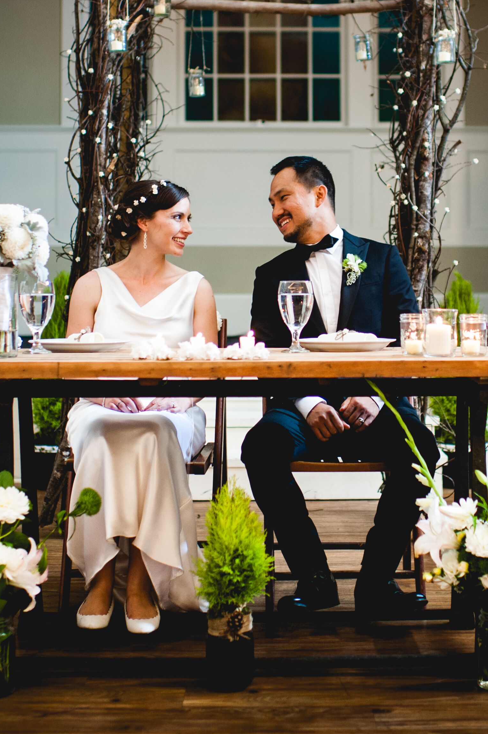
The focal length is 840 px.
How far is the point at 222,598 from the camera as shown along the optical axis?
1.96 m

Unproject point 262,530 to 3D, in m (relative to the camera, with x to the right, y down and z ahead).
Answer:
(0.05, 0.42, 2.20)

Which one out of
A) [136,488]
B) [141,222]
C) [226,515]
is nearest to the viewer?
[226,515]

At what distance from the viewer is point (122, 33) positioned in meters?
3.42

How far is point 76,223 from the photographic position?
12.6ft

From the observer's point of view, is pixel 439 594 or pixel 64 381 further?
pixel 439 594

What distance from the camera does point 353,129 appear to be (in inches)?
251

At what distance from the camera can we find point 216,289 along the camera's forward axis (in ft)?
21.3

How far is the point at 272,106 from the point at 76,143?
61.8 inches

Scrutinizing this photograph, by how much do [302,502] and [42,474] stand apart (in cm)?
187

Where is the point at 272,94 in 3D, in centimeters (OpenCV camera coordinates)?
(22, -215, 656)

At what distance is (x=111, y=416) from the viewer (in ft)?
7.80

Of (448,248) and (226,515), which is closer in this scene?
(226,515)

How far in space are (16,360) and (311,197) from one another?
124 centimetres

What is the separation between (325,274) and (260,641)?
119 cm

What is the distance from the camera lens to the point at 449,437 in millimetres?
4149

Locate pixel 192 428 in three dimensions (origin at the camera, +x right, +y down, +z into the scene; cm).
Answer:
(-16, 19, 260)

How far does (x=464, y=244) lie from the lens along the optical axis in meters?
6.46

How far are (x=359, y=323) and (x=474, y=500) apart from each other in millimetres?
806

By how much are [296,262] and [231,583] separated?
125 cm

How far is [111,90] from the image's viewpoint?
3.53 meters

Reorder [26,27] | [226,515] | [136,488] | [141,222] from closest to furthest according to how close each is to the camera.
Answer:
[226,515], [136,488], [141,222], [26,27]

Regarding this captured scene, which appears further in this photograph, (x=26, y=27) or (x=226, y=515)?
(x=26, y=27)
